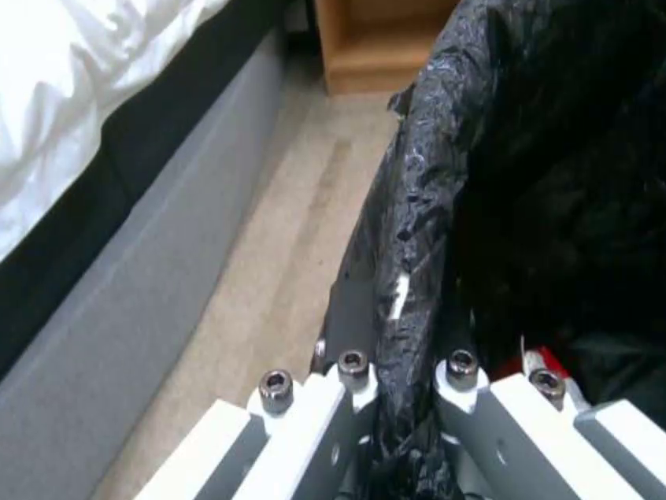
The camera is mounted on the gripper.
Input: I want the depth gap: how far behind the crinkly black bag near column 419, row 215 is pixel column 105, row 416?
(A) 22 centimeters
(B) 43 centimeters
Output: (B)
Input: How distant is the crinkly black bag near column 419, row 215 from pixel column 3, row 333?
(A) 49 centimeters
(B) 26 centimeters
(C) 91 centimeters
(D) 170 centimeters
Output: (A)
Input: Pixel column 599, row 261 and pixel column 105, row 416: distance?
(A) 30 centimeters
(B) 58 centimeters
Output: (B)
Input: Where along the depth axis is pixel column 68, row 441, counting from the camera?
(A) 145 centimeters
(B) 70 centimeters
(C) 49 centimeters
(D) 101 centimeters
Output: (C)
